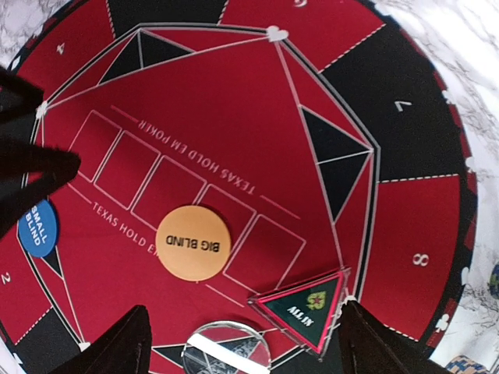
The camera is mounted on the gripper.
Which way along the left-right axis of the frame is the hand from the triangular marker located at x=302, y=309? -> left
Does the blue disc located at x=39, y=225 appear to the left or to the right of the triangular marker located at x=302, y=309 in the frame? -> left
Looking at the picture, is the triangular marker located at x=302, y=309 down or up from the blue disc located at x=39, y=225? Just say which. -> down
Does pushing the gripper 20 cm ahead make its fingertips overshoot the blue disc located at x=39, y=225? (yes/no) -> yes
